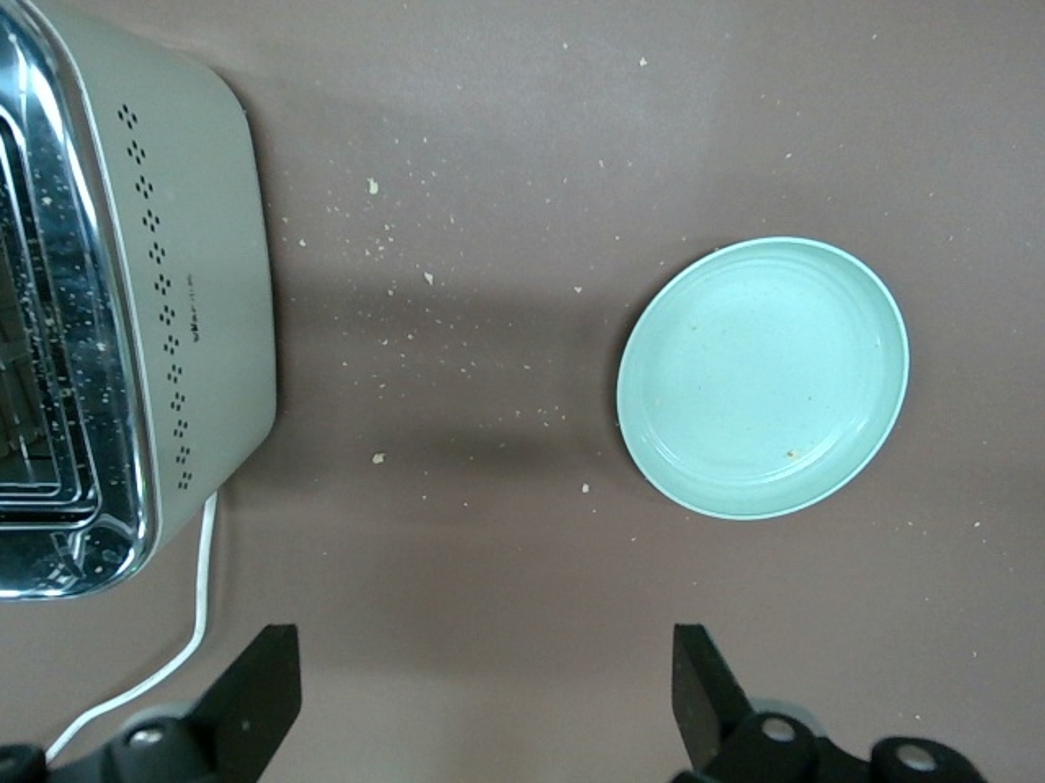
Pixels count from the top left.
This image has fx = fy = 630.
object width the mint-green plate - 8 in
the mint-green plate depth value - 17 in
